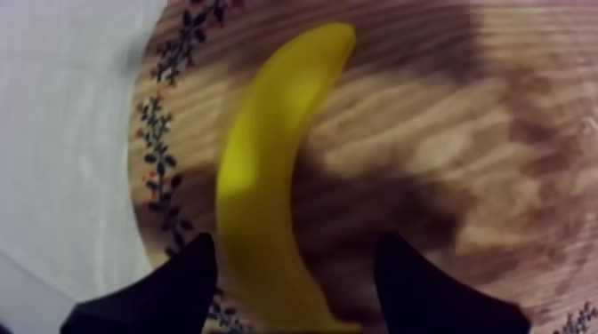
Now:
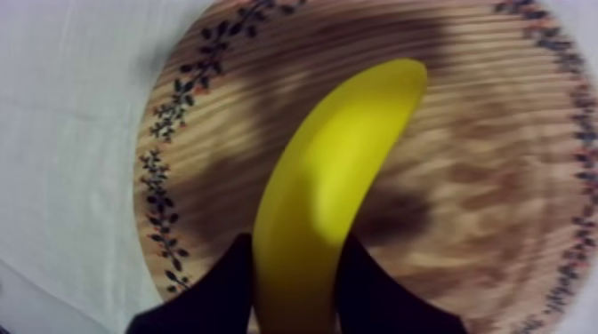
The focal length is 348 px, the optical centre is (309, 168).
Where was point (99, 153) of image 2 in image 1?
[92, 107]
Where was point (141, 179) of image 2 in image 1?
[138, 134]
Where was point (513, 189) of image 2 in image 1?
[573, 155]
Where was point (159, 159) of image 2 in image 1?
[161, 107]
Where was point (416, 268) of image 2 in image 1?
[470, 246]
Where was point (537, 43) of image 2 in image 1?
out of view
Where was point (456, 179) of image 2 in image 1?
[516, 139]
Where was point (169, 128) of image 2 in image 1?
[174, 69]
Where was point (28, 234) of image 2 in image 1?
[12, 208]
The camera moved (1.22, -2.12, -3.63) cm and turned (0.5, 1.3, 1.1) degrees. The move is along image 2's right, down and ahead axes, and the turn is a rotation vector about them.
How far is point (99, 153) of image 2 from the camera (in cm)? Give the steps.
Match in image 1: (92, 107)
Lens distortion: too large to triangulate
Estimated depth ≈ 20.3 cm
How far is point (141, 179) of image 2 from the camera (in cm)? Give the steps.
Match in image 1: (138, 134)
Lens distortion: too large to triangulate
Estimated depth ≈ 19.4 cm
